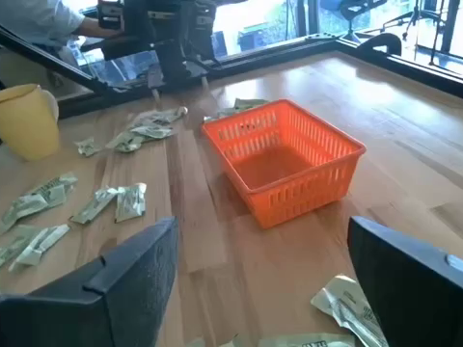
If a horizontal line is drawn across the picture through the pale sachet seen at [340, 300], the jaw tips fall above it.
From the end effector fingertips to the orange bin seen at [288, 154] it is 11in.
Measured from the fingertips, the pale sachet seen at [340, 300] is 6in away.
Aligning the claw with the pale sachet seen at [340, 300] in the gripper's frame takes 2in right and 4in down.
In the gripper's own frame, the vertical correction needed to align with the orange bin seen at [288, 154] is 2in down.
